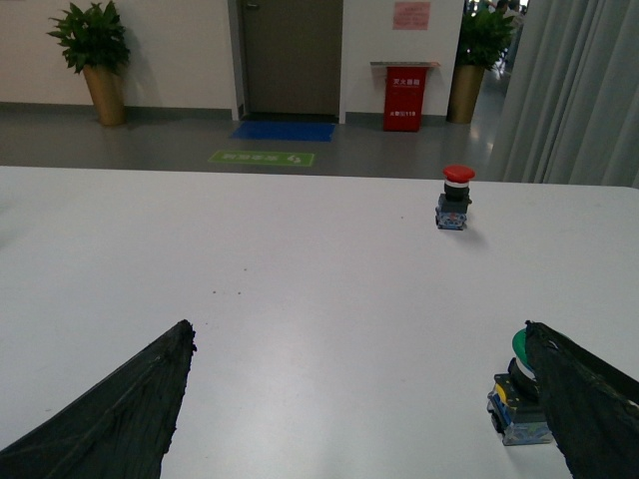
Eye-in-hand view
What's the camera's distance to the red cap seen at (457,174)? 471 mm
Checking alignment with the red cap seen at (457,174): does the arm go left or right? right
